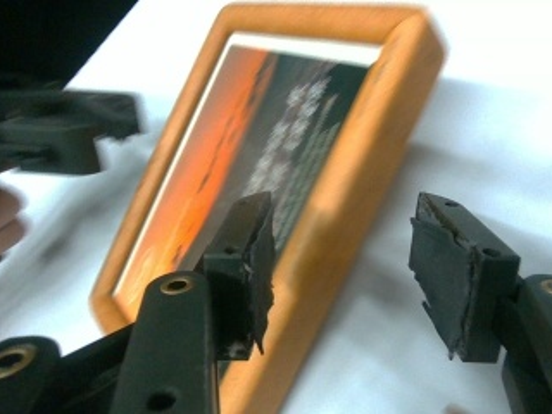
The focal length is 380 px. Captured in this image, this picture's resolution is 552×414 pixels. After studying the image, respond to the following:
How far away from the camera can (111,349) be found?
0.223ft

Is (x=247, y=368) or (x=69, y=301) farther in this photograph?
(x=69, y=301)

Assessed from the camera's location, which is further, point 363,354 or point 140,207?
point 140,207

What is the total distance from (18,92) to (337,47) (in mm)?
191

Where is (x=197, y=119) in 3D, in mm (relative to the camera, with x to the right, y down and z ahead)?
(-37, -41, 181)

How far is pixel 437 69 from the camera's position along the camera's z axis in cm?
11.4

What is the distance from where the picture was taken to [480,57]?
16.2 cm

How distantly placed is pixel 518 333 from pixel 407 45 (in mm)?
82

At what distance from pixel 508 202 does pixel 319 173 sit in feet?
0.23

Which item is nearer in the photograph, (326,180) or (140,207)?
(326,180)

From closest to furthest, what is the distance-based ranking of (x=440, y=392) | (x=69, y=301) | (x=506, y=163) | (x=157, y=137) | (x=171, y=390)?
(x=171, y=390) < (x=440, y=392) < (x=506, y=163) < (x=69, y=301) < (x=157, y=137)

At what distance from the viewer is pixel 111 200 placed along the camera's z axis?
286mm

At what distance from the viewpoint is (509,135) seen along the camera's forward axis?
13.8 centimetres

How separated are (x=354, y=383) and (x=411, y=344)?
0.02 metres

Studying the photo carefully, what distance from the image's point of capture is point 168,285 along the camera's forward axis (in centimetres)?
7.2

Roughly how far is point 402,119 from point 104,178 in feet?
0.87

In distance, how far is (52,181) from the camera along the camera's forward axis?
1.200 feet

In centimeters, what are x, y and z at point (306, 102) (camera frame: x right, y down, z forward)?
(1.1, -3.7, 13.3)

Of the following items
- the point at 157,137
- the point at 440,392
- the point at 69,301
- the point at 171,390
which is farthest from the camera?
the point at 157,137

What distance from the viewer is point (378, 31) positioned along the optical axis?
11.5cm

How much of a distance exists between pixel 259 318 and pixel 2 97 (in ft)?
0.70

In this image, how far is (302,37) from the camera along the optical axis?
0.470 ft

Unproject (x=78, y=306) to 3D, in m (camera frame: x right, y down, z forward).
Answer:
(-0.122, 0.062, 0.243)
